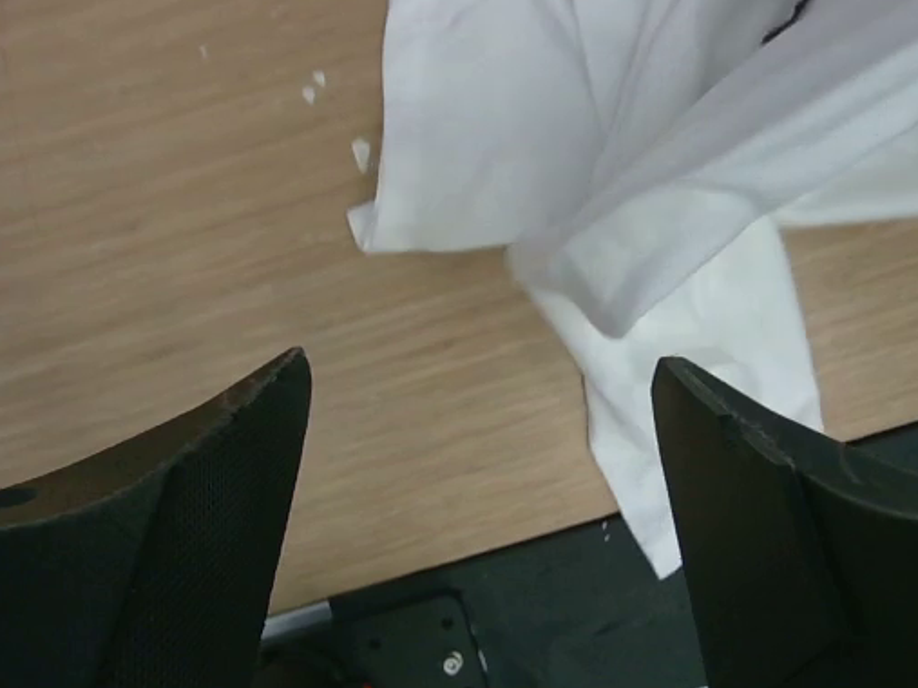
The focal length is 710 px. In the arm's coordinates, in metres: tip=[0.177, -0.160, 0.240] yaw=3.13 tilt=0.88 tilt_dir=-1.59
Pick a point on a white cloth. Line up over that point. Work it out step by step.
White cloth: pixel (596, 116)
Where the gripper would land: (484, 321)
Error right in the picture: about 0.059 m
Error up in the picture: about 0.108 m
Picture right, in the arm's axes = (cos(yaw), sin(yaw)) = (cos(3.13), sin(3.13)) = (-1.000, 0.012)
Picture up, in the arm's axes = (-sin(yaw), cos(yaw)) = (-0.012, -1.000)
Move = error right * picture right + error up * picture up = 0.059 * (-1.000, 0.012) + 0.108 * (-0.012, -1.000) = (-0.060, -0.107) m
Goal = tip + move = (0.177, -0.160) + (-0.060, -0.107) = (0.117, -0.267) m
Length of the move = sqrt((-0.060)^2 + (-0.107)^2) = 0.123 m
Lined up to begin with (within 0.02 m)? 0.123 >= 0.02, so no
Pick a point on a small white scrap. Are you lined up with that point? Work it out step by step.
Small white scrap: pixel (363, 149)
Where the gripper would land: (484, 321)
Error right in the picture: about -0.064 m
Error up in the picture: about 0.090 m
Picture right, in the arm's axes = (cos(yaw), sin(yaw)) = (cos(3.13), sin(3.13)) = (-1.000, 0.012)
Picture up, in the arm's axes = (-sin(yaw), cos(yaw)) = (-0.012, -1.000)
Move = error right * picture right + error up * picture up = -0.064 * (-1.000, 0.012) + 0.090 * (-0.012, -1.000) = (0.063, -0.091) m
Goal = tip + move = (0.177, -0.160) + (0.063, -0.091) = (0.240, -0.251) m
Length of the move = sqrt(0.063^2 + (-0.091)^2) = 0.111 m
Lined up (within 0.02 m)? 0.111 >= 0.02, so no
